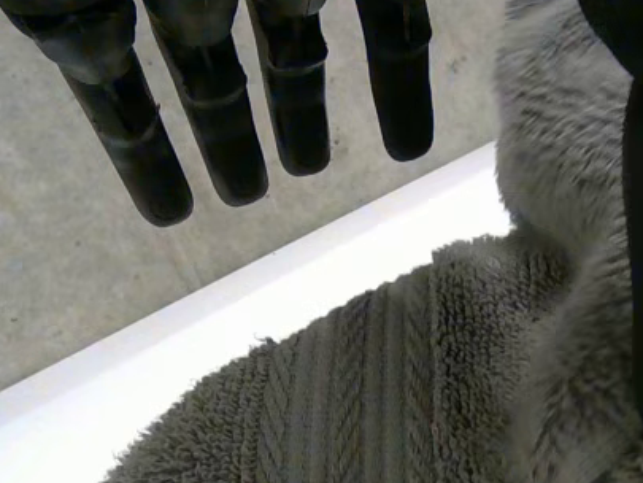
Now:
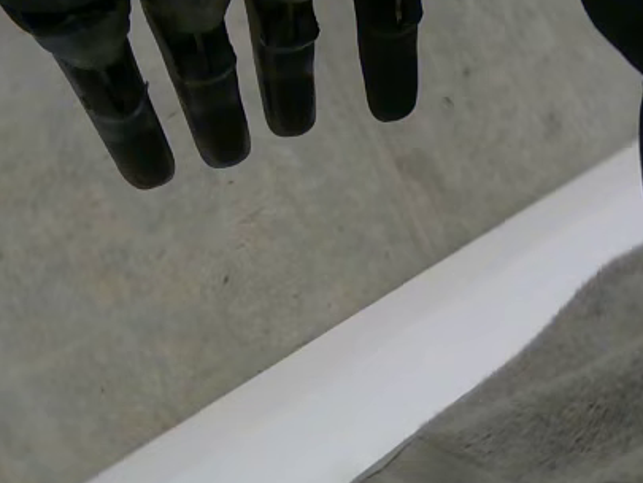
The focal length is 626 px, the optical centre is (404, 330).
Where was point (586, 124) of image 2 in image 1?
[374, 152]
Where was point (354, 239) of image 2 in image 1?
[96, 256]
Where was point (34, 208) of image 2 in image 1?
out of view
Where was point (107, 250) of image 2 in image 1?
out of view
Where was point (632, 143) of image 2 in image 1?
[423, 176]
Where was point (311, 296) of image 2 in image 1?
[36, 320]
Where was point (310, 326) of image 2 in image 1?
[33, 356]
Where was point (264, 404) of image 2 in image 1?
out of view
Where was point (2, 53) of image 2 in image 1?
out of view
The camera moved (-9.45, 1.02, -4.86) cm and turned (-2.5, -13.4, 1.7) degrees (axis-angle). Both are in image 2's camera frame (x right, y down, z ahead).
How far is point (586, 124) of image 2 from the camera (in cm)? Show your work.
Match in image 1: (374, 152)
Lens distortion: small
With the camera's turn undone = (374, 152) rotated by (2.5, 13.4, -1.7) degrees = (516, 118)
Shift in x = 516 - 586 = -70 px
Pixels from centre = 516 - 404 = 112 px
Depth = (focal length * move right - pixels from centre * move ahead) / shift = (626 * (-9.45) - 112 * (-4.86)) / (-70) = (-5915.7 - (-544.32)) / (-70) = -5371.38 / (-70) = 76.7 cm
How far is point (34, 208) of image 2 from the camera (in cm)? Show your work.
Match in image 1: out of view, so can't triangulate
Estimated depth ≈ 56.2 cm
